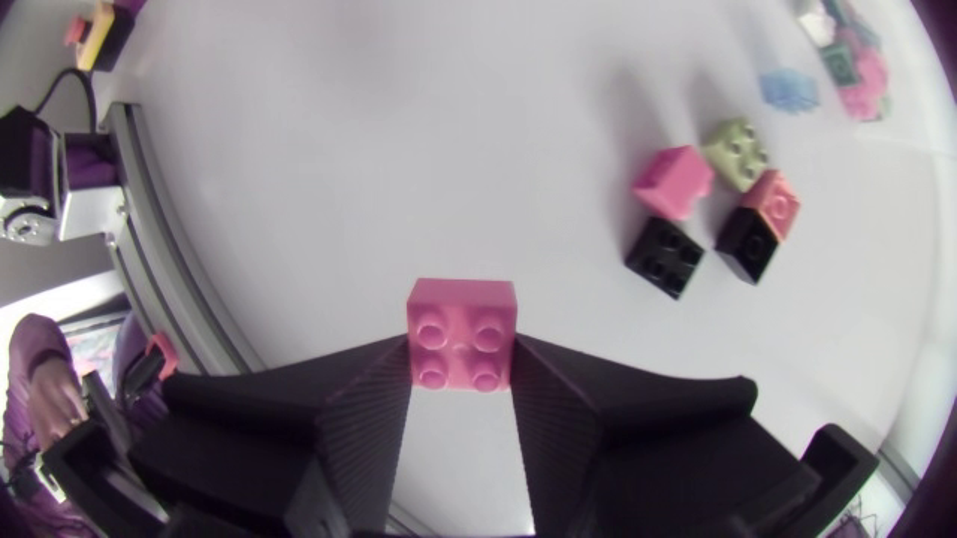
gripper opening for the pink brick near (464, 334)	3.1 cm
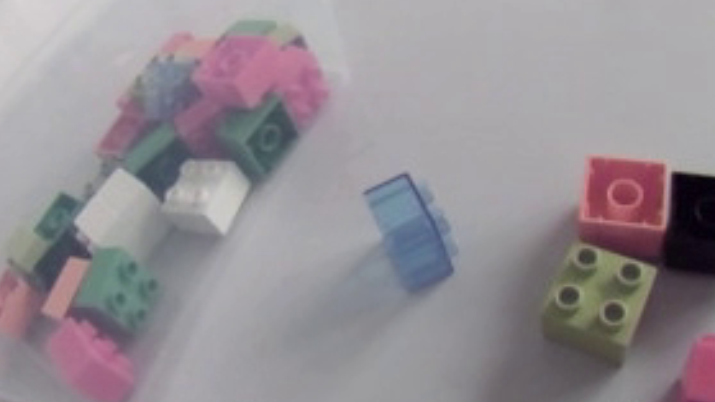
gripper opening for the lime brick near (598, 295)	3.1 cm
